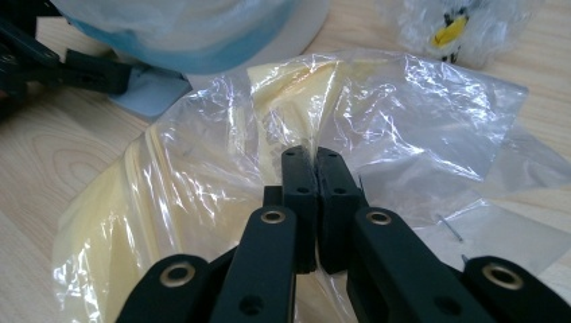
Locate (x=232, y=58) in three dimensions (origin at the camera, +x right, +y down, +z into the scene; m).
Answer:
(-0.034, -0.066, 0.187)

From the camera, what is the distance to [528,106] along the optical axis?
7.49 inches

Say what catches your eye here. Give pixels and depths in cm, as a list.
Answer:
- wrapper [376, 115]: 17.1 cm

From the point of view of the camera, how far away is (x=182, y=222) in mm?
141

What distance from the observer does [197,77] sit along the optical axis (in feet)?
0.648

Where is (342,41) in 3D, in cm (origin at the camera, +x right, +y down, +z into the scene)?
(5.0, -10.3, 25.1)

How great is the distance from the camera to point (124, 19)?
155 millimetres

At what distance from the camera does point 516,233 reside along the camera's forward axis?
138 millimetres

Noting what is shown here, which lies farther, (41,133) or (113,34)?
(41,133)

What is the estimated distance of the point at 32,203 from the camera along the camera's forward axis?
187mm

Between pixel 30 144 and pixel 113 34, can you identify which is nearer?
pixel 113 34

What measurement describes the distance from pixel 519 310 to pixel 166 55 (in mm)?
195

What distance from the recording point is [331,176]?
0.088 meters

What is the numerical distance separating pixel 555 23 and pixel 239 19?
0.257m

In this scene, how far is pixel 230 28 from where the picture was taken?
0.542ft

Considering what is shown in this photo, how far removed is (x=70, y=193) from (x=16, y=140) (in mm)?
82

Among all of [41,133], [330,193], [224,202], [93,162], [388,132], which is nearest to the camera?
[330,193]

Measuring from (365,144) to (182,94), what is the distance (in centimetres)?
13.5
